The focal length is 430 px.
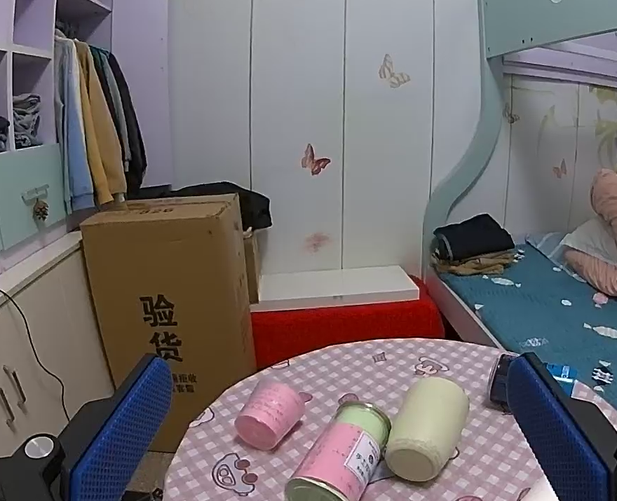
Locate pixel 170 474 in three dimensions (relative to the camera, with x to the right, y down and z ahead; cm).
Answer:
(-16.5, 26.0, 43.6)

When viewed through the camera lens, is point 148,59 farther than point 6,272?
Yes

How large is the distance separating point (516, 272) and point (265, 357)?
110.2 centimetres

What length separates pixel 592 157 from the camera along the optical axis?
187.3 cm

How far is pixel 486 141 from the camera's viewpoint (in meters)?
1.822

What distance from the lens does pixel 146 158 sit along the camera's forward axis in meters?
1.717

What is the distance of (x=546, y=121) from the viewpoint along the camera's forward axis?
1815 millimetres

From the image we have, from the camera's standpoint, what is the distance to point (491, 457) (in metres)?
0.430

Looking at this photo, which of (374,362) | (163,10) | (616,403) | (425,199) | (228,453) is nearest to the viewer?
(228,453)

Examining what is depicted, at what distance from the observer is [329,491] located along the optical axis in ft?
1.132

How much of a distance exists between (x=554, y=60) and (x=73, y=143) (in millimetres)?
2074

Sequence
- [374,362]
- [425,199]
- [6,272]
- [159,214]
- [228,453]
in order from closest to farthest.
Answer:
[228,453] → [374,362] → [6,272] → [159,214] → [425,199]

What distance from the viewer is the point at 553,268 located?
1708 mm

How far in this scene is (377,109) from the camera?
1794 millimetres

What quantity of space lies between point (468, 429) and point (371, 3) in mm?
1754

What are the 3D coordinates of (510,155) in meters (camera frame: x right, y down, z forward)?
(0.963, -0.454, 1.865)

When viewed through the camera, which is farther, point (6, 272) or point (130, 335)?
point (130, 335)

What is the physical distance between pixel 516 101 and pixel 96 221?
1831mm

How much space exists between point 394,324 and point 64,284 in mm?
1179

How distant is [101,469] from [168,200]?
56.32 inches

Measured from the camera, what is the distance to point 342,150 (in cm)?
183.9

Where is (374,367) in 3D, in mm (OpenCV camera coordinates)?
(100, 182, 646)

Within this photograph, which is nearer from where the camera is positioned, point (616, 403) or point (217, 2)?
point (616, 403)
